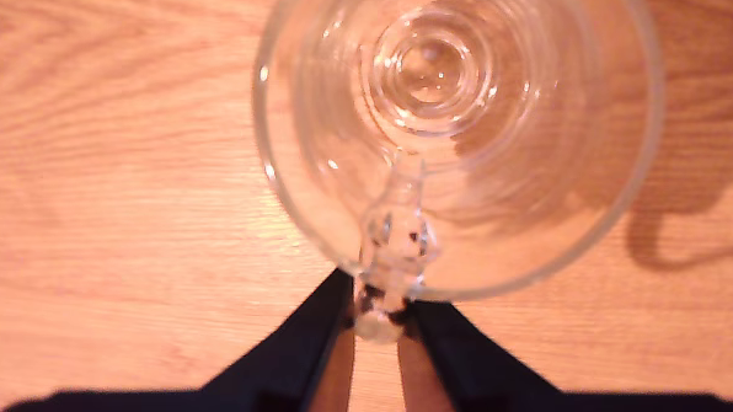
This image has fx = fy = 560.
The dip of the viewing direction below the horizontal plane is 72°.
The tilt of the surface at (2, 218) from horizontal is 0°.
